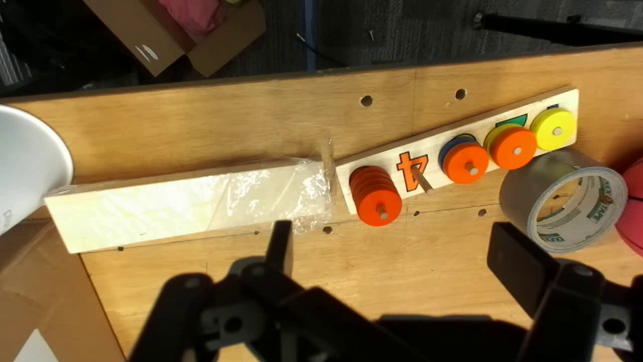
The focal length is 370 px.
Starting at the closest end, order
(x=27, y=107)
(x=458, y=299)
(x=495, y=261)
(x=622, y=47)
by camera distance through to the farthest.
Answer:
(x=495, y=261) < (x=27, y=107) < (x=622, y=47) < (x=458, y=299)

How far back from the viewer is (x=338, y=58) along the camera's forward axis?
119.8 cm

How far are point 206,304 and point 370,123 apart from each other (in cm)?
24.1

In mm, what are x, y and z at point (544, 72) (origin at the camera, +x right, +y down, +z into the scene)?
(187, -94, 311)

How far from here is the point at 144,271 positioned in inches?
14.35

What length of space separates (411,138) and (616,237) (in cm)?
28.2

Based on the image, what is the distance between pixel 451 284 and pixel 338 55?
37.11 inches

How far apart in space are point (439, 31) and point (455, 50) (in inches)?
3.49

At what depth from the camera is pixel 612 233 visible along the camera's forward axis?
1.330 feet

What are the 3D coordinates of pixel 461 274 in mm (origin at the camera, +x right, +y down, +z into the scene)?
(156, 102, 414)

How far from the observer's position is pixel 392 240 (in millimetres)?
380

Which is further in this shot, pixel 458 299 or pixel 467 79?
pixel 458 299

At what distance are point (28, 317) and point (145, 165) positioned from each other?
5.55 inches

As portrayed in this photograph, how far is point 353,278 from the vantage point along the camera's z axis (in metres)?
0.40

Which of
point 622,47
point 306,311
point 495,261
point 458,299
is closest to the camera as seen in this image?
point 306,311

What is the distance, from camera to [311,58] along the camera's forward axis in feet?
3.90

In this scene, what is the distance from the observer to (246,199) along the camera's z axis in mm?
305

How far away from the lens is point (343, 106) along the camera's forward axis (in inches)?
12.02

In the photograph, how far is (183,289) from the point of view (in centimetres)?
10.3

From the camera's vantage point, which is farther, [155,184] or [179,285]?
[155,184]

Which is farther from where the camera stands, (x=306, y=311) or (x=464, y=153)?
(x=464, y=153)

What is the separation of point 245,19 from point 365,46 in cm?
43.9

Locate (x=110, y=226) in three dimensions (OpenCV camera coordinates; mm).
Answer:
(-171, 35, 297)
